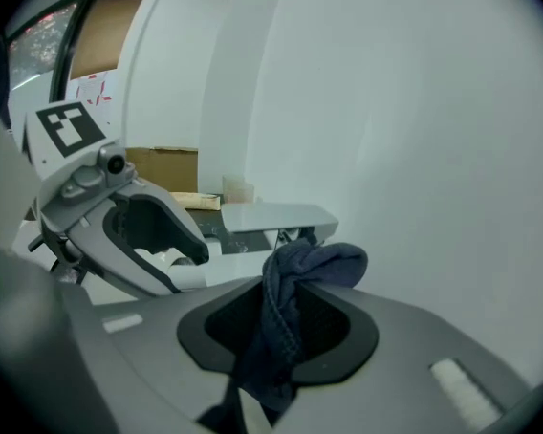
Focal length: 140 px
I want to know how far the dark blue cloth at (293, 320) is from the surface at (246, 213). [cm]
Answer:
8.9
Measured from the camera, is the dark blue cloth at (293, 320) farther than the surface at (249, 172)?
Answer:
No.
Camera-wise, the surface at (358, 179) or the surface at (271, 120), which is closer?
Answer:
surface at (358, 179)
How much further from the camera does the surface at (213, 254) appear to be than the surface at (246, 213)? [cm]
Answer:
19.9
